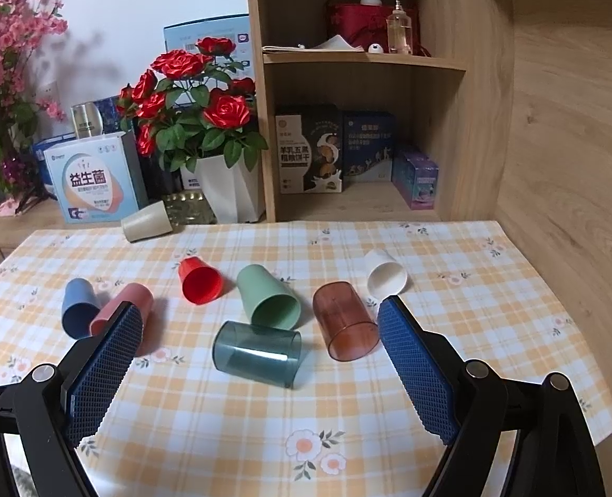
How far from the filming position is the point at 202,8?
0.722 m

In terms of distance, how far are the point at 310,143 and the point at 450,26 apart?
1.544 ft

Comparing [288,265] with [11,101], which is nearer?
[288,265]

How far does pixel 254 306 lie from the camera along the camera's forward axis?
0.409m

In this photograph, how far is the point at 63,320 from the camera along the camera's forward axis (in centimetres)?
37.0

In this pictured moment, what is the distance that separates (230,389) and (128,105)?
25.40 inches

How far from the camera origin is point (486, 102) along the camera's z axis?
0.566 metres

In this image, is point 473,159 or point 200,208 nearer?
point 473,159

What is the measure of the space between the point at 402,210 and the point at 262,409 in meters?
0.622

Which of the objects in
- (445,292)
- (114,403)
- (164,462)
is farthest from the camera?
(445,292)

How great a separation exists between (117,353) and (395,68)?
0.995 m

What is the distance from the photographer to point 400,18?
21.50 inches

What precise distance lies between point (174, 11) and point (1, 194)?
1084mm

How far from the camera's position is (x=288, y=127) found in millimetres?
792

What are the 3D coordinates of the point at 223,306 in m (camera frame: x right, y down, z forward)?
(-0.126, 0.093, 0.492)

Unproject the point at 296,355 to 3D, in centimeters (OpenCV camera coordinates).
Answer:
(-0.9, 12.9, 37.9)

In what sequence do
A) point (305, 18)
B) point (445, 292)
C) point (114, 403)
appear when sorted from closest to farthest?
point (114, 403) → point (445, 292) → point (305, 18)

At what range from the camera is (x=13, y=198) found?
89.1 cm

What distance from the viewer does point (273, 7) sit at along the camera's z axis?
71.8cm

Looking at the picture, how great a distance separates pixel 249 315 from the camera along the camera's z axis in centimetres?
41.9

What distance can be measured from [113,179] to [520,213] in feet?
3.226

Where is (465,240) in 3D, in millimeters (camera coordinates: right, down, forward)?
(350, -12, 649)

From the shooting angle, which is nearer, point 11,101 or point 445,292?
point 445,292
